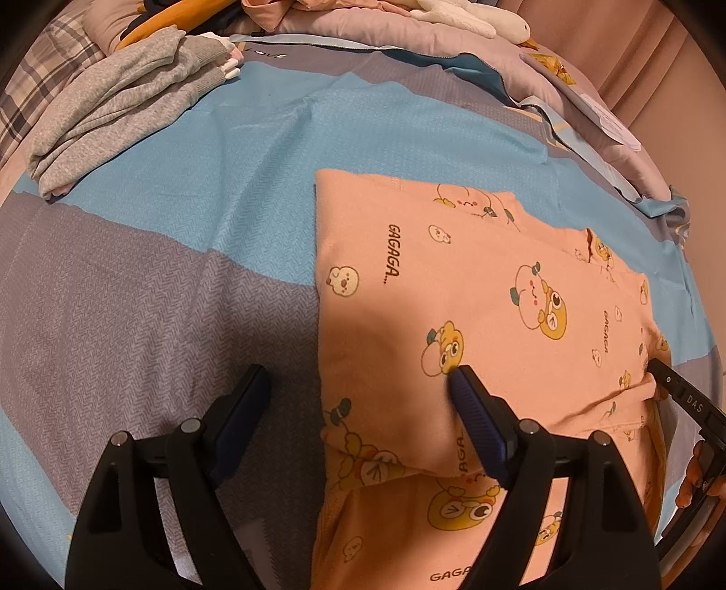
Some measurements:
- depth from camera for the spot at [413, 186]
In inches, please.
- Seen from the camera, the spot at [413, 186] lies at a depth of 6.2 inches.
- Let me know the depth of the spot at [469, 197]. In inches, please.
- Along the camera's viewing axis, the spot at [469, 197] is 6.5 inches out.
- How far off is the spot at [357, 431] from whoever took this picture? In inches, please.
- From the viewpoint of this photo, the spot at [357, 431] is 3.2 inches away.
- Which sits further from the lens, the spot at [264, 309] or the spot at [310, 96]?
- Of the spot at [310, 96] and the spot at [264, 309], the one sitting further away is the spot at [310, 96].
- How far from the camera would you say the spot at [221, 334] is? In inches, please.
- The spot at [221, 334] is at a depth of 4.1 inches.
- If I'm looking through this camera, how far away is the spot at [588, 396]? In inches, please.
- The spot at [588, 396] lies at roughly 4.6 inches from the camera.
